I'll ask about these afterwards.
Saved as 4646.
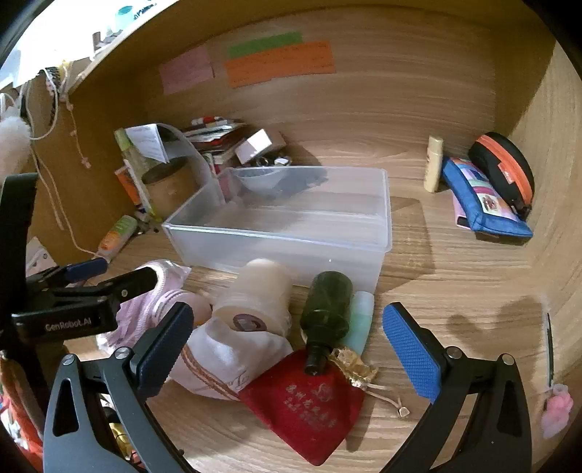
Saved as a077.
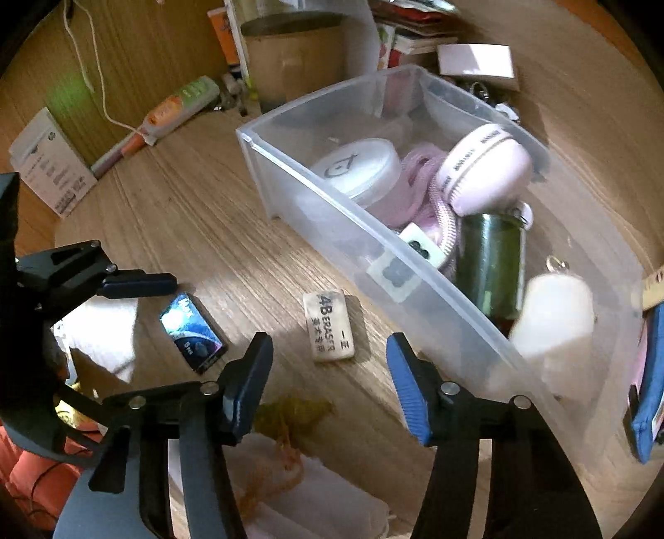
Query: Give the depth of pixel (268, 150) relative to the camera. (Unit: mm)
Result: 104 millimetres or so.
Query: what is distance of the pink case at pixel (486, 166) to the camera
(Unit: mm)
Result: Estimated at 99 millimetres.
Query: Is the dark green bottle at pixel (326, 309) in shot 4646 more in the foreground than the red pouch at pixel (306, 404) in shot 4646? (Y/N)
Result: N
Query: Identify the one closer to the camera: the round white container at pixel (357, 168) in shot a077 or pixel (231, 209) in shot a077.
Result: Should be the round white container at pixel (357, 168) in shot a077.
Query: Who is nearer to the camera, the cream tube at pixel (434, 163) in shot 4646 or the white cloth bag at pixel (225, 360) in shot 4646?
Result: The nearer one is the white cloth bag.
